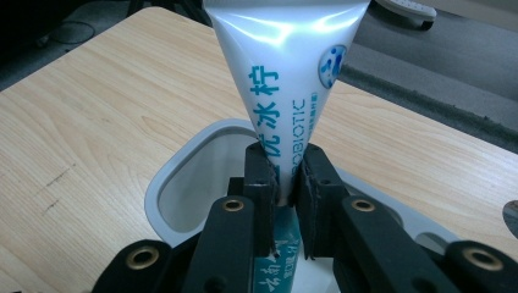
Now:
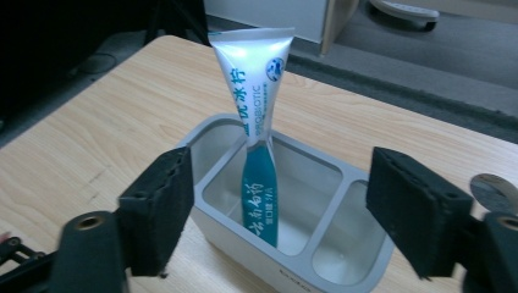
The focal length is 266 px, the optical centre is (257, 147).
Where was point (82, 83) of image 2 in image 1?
[54, 53]
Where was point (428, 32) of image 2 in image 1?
[424, 31]
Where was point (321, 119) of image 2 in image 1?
[335, 122]
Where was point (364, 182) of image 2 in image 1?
[434, 237]
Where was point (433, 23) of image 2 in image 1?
[430, 23]
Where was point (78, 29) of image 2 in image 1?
out of view
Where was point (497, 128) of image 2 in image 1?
[484, 135]
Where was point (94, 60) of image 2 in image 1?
[69, 28]
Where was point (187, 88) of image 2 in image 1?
[177, 73]
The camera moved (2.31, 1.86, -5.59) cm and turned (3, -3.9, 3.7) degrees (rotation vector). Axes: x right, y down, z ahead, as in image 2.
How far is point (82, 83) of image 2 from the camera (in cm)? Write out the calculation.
Same point in image 1: (54, 53)
Lens distortion: small
With the camera's turn undone = (54, 53) rotated by (-3, 3.9, -3.7) degrees = (79, 84)
Parallax in x = 79 - 82 = -3 px, too small to triangulate
Depth by eye ≈ 138.5 cm
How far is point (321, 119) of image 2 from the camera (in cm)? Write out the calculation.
Same point in image 1: (335, 122)
Lens distortion: small
With the camera's turn undone = (335, 122) rotated by (-3, 3.9, -3.7) degrees = (353, 130)
Parallax in x = 353 - 321 = 32 px
Pixels from centre = 353 - 257 = 96 px
Depth = (focal length * move right - pixels from centre * move ahead) / parallax = (266 * 2.31 - 96 * (-5.59)) / 32 = (614.46 - (-536.64)) / 32 = 1151.1 / 32 = 36.0 cm
